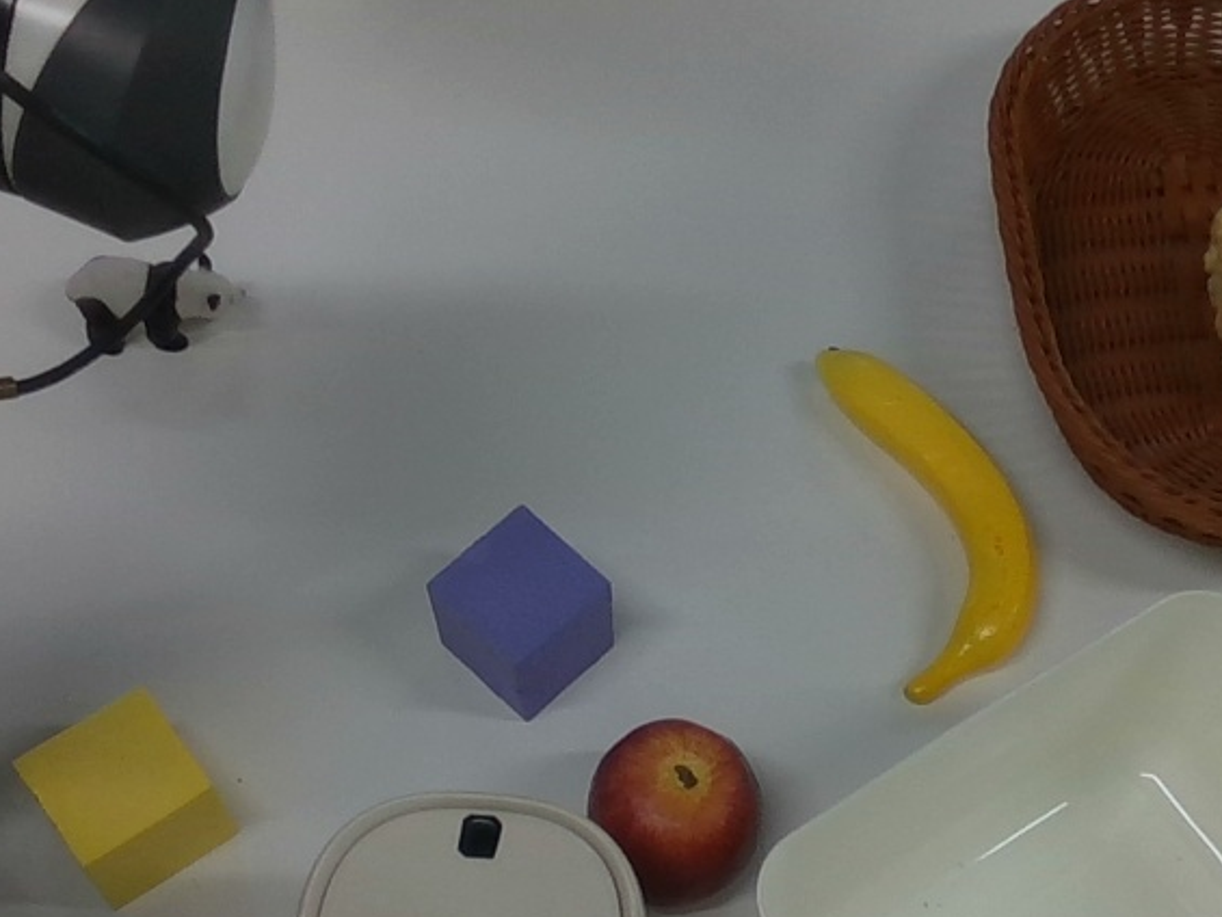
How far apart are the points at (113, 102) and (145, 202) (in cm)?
3.7
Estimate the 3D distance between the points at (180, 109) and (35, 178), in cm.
5.5
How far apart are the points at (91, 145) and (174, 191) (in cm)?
2.9
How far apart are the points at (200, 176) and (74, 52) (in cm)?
5.1
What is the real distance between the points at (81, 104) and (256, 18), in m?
0.064
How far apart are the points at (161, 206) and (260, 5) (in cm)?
7.1
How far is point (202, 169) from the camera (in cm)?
60.3
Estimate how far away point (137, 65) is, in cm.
57.6
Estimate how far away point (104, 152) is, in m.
0.587
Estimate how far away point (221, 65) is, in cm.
59.0
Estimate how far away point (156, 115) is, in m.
0.583
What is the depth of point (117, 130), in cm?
58.2
